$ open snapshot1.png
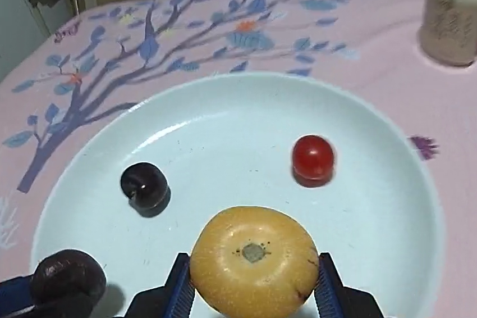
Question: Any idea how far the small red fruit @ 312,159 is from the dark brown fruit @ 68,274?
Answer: Just about 15.7 centimetres.

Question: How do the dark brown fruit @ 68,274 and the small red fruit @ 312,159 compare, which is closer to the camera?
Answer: I'd say the dark brown fruit.

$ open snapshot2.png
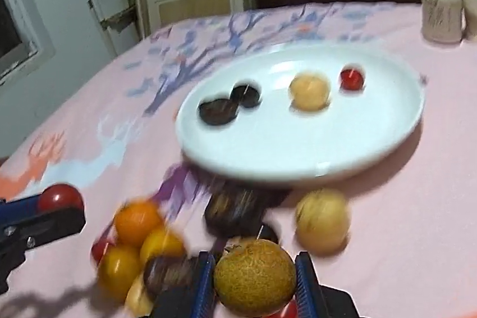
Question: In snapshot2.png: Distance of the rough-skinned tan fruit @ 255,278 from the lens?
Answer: Around 10.8 centimetres.

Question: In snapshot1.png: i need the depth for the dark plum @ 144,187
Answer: 22.0 centimetres from the camera.

